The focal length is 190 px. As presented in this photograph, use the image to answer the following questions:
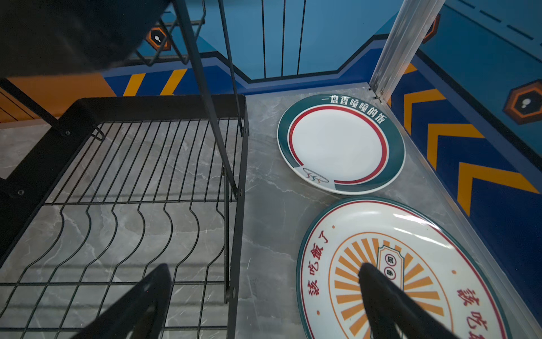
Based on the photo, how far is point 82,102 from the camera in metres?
0.330

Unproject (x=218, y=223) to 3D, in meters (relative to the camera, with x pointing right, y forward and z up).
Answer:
(-0.066, 0.267, -0.076)

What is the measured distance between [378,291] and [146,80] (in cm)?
48.2

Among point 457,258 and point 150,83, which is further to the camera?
point 150,83

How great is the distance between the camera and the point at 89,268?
0.240m

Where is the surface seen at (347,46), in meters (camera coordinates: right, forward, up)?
(0.170, 0.392, 0.229)

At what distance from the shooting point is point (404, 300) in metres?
0.070

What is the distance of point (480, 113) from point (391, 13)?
8.81 inches

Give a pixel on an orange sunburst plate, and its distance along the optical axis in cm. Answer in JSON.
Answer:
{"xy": [411, 234], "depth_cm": 24.0}

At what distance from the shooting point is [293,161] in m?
0.295

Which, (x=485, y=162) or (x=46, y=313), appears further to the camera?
(x=485, y=162)

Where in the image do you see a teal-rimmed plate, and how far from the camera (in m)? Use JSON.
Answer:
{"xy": [341, 143], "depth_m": 0.331}

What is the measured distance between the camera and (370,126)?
0.340m

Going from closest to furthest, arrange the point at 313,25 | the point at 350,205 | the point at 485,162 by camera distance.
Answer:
the point at 350,205 < the point at 485,162 < the point at 313,25

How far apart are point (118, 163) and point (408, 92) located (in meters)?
0.569

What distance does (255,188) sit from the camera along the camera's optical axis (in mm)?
294

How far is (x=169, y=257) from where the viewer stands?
24.4 centimetres

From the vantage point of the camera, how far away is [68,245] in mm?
257

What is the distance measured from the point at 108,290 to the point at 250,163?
9.25 inches
